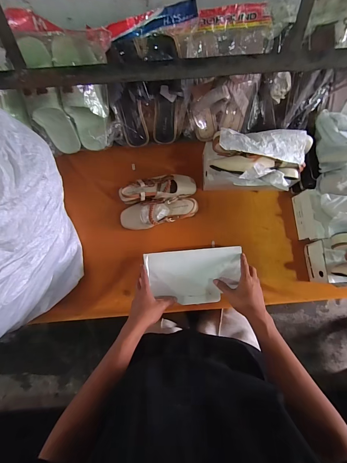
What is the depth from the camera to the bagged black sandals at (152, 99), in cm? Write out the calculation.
Edges: (146, 36), (146, 145)
Actual size across the line of sight: about 26.7 cm
Size in the image = 145 - 36 = 109 px
Focal length: about 240 px
Depth = focal length * actual size / size in the image = 240 * 26.7 / 109 = 58.8 cm
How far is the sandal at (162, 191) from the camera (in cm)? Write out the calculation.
Edges: (118, 194), (195, 183)
Actual size across the line of sight: about 23.5 cm
Size in the image = sqrt((195 - 118)^2 + (194 - 183)^2) = 78 px
Depth = focal length * actual size / size in the image = 240 * 23.5 / 78 = 72.3 cm
